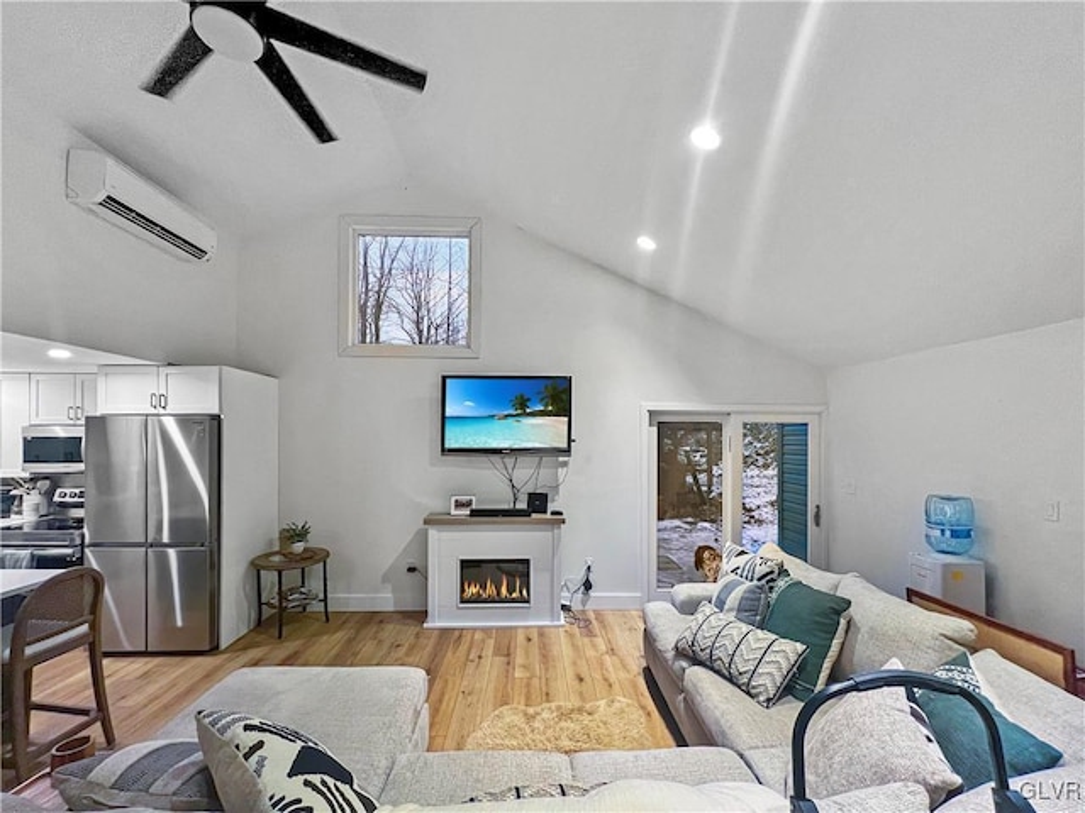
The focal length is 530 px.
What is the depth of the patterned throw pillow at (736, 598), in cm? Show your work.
Opposite edges: (714, 589), (767, 608)
Actual size ≈ 27.4 cm
Apparent size = √((767 − 714)² + (608 − 589)²) = 56 px
Depth = focal length × actual size ÷ apparent size = 530 × 27.4 ÷ 56 = 259.3 cm
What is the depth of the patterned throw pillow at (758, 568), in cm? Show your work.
Opposite edges: (722, 556), (788, 577)
Actual size ≈ 35.8 cm
Apparent size = √((788 − 722)² + (577 − 556)²) = 69 px
Depth = focal length × actual size ÷ apparent size = 530 × 35.8 ÷ 69 = 275.0 cm
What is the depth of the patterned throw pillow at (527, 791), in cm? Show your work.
Opposite edges: (473, 795), (600, 787)
Actual size ≈ 31.8 cm
Apparent size = √((600 − 473)² + (795 − 787)²) = 127 px
Depth = focal length × actual size ÷ apparent size = 530 × 31.8 ÷ 127 = 132.7 cm
